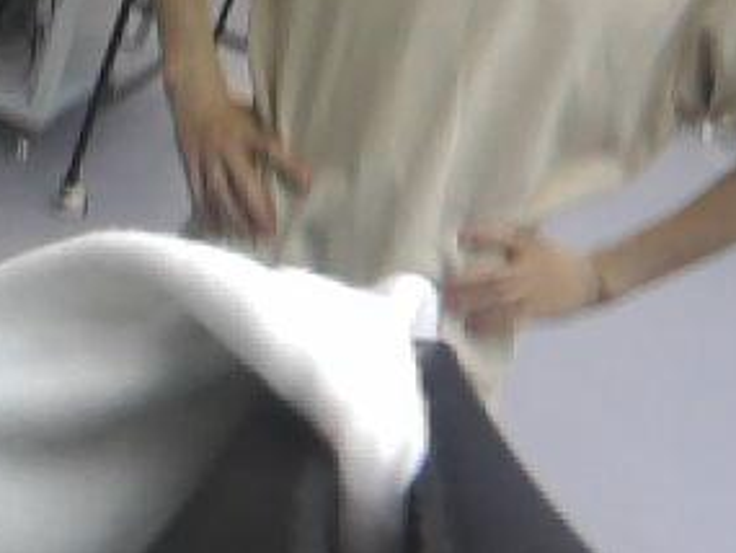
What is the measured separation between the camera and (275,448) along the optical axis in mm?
98

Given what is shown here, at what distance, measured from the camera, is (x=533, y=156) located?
3.476 ft

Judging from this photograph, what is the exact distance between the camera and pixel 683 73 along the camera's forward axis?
106.9 cm

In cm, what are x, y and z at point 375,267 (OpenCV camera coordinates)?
(0.7, -0.8, 109.2)

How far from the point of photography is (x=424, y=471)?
9.5 cm

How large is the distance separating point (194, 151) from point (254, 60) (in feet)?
0.32

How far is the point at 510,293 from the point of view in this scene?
1071mm

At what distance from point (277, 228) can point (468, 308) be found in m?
0.18

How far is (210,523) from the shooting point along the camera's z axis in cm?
8.8

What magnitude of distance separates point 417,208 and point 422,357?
3.125ft

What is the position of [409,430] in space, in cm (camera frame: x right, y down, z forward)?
(0.3, 1.2, 10.0)

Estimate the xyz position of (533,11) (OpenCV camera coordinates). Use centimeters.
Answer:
(13.2, -20.9, 99.5)

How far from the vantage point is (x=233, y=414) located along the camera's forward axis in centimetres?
10.7

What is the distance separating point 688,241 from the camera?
3.594 ft

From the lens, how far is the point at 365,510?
0.10m

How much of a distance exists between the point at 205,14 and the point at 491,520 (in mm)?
1094

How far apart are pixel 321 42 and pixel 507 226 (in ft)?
0.73
